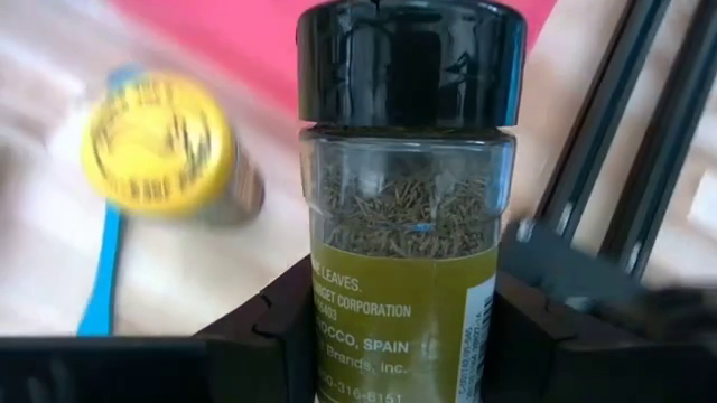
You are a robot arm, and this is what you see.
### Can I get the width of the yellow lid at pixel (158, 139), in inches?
2 inches wide.

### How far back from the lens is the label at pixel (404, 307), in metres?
Maybe 0.07 metres.

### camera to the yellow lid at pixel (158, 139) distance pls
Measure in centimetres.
Its depth is about 12 centimetres.

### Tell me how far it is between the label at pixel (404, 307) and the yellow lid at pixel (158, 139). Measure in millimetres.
Somewhere around 99 millimetres.

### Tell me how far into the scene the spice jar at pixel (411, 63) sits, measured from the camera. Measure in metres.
It's roughly 0.06 metres from the lens.

